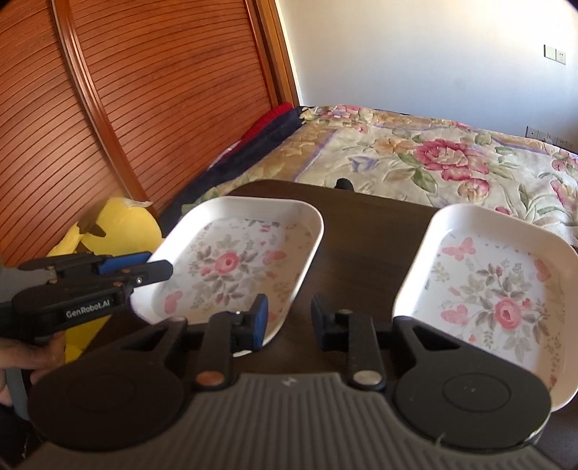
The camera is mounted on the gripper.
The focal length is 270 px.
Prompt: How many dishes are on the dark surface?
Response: Two dishes

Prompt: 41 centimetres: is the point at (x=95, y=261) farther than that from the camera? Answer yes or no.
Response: No

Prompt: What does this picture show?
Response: Two pale dishes with pink flower patterns sit on a dark surface, with black gripper parts in front and a flowery fabric behind.

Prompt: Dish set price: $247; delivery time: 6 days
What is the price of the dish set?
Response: The dish set costs $247.

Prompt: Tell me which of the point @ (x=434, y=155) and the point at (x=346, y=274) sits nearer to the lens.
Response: The point at (x=346, y=274)

